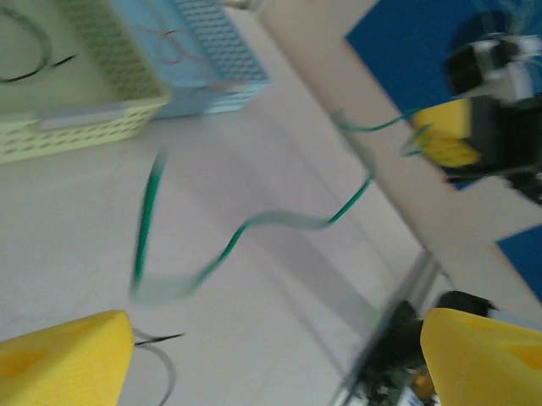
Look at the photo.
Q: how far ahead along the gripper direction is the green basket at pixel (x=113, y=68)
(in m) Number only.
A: 0.383
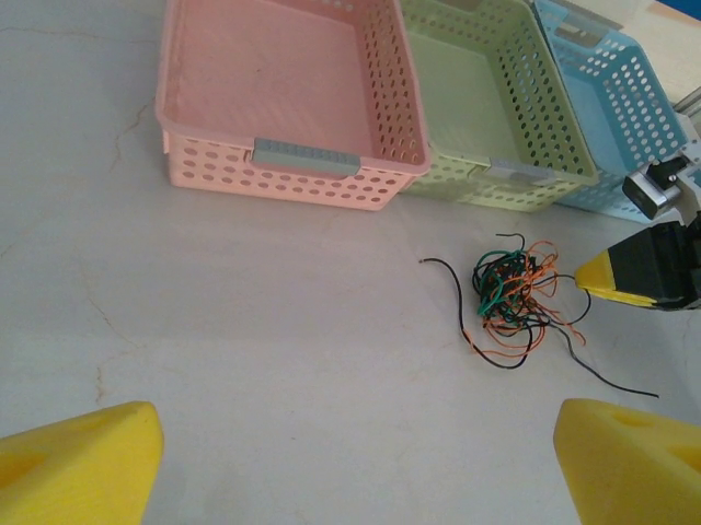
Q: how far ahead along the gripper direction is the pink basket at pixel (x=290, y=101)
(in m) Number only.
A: 0.392
